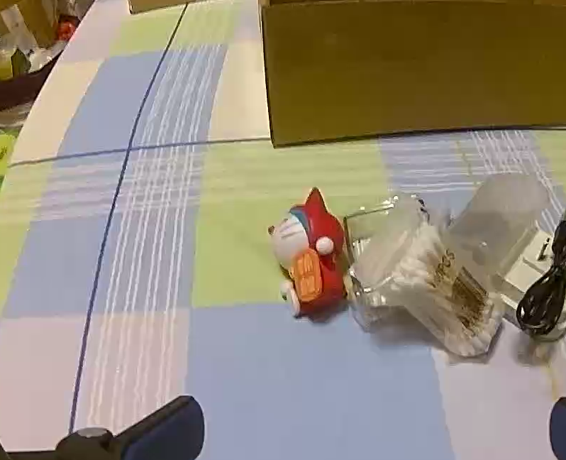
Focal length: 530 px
[INFO] shallower of the point at 475,157 and the point at 503,302: the point at 503,302
[INFO] estimated depth of the point at 125,77: 533 mm
[INFO] nearest pick (the point at 54,311, the point at 142,66): the point at 54,311
[INFO] depth diff the point at 124,27 - the point at 400,47: 241 mm
[INFO] d(the point at 124,27, the point at 142,66): 114 mm
[INFO] estimated 3D distance, the point at 400,47 to the point at 503,302: 202 mm
